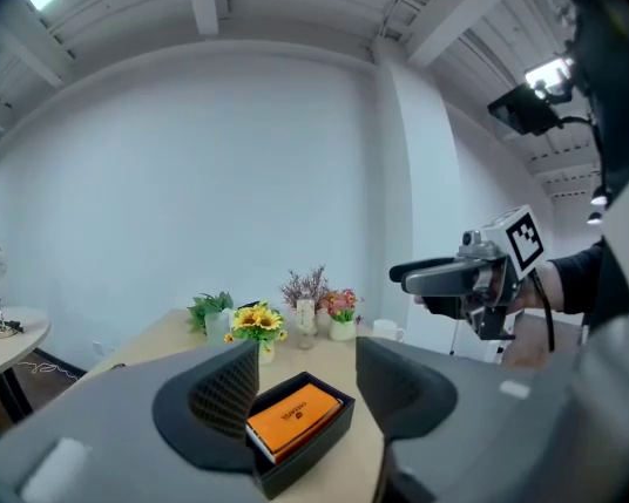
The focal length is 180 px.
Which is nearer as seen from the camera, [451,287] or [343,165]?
[451,287]

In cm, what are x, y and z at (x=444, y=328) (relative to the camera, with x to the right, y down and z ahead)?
(94.5, 55.7, 106.4)

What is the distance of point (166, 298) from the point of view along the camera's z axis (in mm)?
881

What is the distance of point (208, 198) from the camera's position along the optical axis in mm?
930

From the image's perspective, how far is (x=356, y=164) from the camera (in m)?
1.152

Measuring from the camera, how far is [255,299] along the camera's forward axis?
40.10 inches

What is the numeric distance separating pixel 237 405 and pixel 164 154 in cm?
138.6

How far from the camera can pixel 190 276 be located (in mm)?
920

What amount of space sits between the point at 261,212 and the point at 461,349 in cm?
186.9

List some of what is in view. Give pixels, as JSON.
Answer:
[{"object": "box", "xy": [319, 436]}]

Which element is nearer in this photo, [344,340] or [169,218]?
[344,340]

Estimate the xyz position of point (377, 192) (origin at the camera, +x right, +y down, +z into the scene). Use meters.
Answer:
(0.448, -0.420, 1.200)

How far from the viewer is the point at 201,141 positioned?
2.931 ft

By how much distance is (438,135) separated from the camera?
1.023 meters

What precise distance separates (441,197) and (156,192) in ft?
5.950

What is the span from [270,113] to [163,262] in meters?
1.170

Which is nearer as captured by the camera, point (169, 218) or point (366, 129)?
point (169, 218)

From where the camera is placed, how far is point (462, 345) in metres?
1.114
